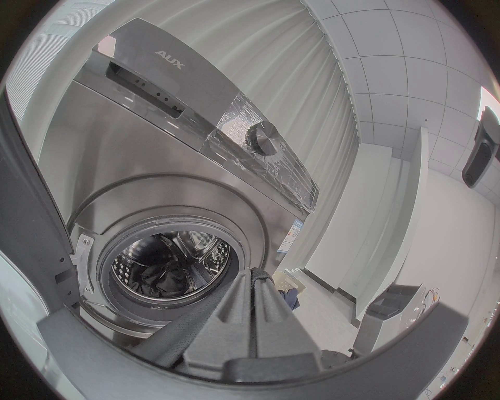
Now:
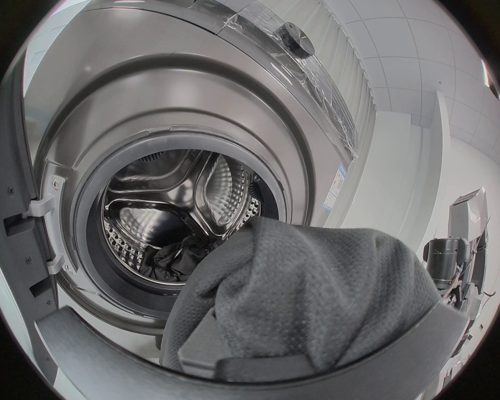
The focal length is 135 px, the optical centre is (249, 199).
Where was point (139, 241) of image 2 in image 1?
[126, 258]
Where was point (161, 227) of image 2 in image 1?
[147, 247]
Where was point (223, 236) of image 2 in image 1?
[199, 259]
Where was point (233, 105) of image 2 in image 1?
[209, 200]
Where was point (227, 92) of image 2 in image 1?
[206, 192]
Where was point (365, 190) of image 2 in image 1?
[340, 217]
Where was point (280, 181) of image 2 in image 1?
[239, 242]
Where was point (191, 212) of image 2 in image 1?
[174, 239]
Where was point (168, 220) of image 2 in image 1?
[153, 243]
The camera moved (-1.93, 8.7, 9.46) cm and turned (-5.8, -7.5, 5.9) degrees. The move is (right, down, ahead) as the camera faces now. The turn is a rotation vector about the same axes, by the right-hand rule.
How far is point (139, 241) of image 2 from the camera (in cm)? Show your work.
In image 1: (126, 258)
Lens distortion: too large to triangulate
Depth: about 38.2 cm
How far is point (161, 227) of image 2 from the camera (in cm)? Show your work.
In image 1: (147, 247)
Lens distortion: too large to triangulate
Depth: about 41.2 cm
